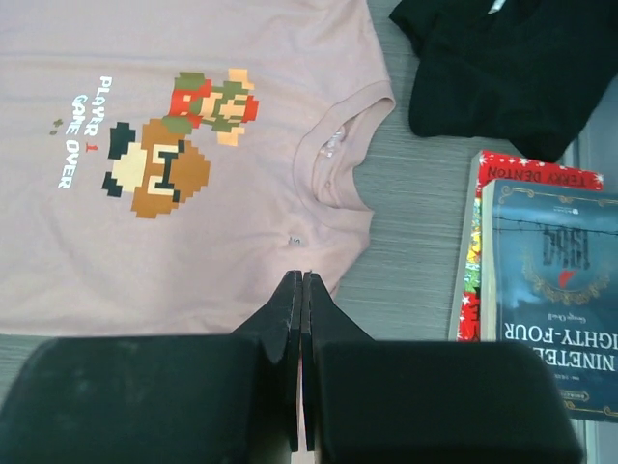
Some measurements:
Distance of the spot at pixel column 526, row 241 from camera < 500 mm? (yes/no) yes
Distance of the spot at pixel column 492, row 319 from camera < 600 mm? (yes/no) yes
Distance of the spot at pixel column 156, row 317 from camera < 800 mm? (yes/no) yes
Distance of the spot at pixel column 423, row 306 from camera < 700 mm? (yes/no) yes
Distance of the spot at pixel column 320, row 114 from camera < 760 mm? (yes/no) yes
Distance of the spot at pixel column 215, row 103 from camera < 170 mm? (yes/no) no
